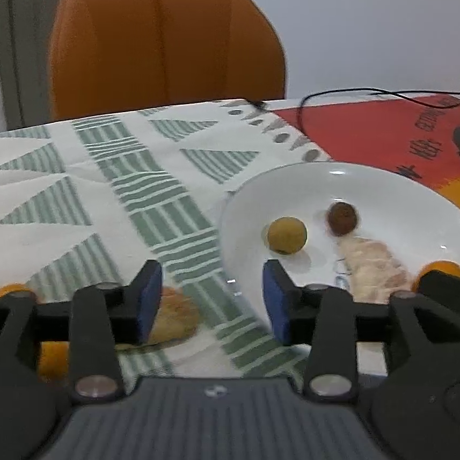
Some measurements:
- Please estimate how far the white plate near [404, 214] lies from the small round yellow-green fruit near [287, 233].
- 110 millimeters
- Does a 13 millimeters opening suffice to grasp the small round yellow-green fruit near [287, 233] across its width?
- No
